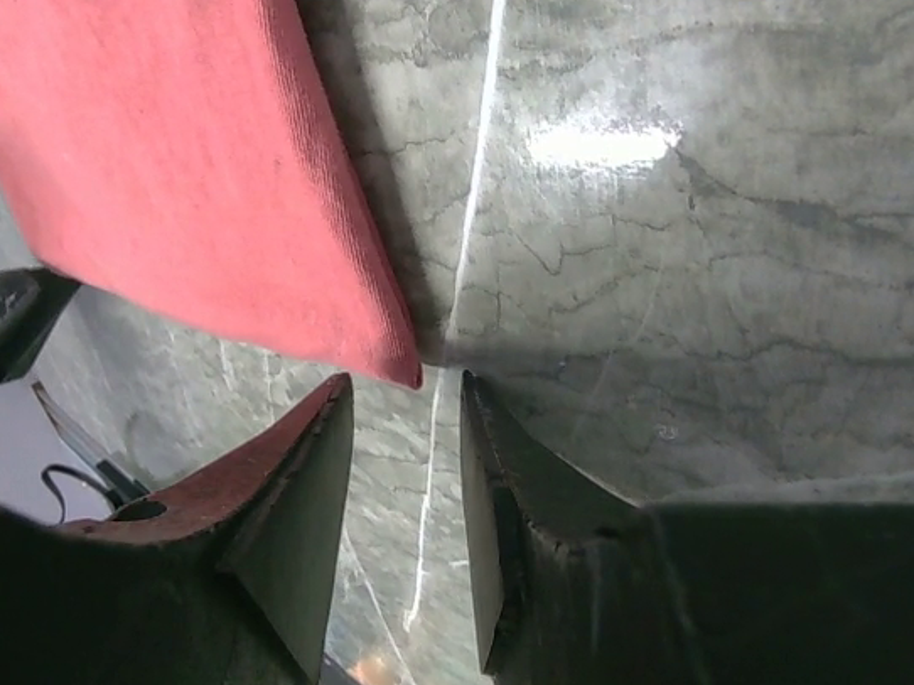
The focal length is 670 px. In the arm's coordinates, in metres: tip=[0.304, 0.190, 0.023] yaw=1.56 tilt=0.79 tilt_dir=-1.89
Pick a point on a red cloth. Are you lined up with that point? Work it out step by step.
Red cloth: at (120, 49)
Where the gripper would land if lowered vertically: (421, 379)
Gap right in the picture ≈ -0.096 m
Gap up in the picture ≈ 0.056 m
Picture right, in the arm's axes = (cos(yaw), sin(yaw)) = (cos(1.56), sin(1.56)) = (0.011, 1.000)
Picture up, in the arm's axes = (-sin(yaw), cos(yaw)) = (-1.000, 0.011)
Move = gap right * picture right + gap up * picture up = -0.096 * (0.011, 1.000) + 0.056 * (-1.000, 0.011) = (-0.057, -0.095) m
New position = tip + move = (0.304, 0.190) + (-0.057, -0.095) = (0.247, 0.095) m
Length of the move = sqrt((-0.057)^2 + (-0.095)^2) = 0.111 m
Lined up (within 0.02 m)? 0.111 >= 0.02, so no
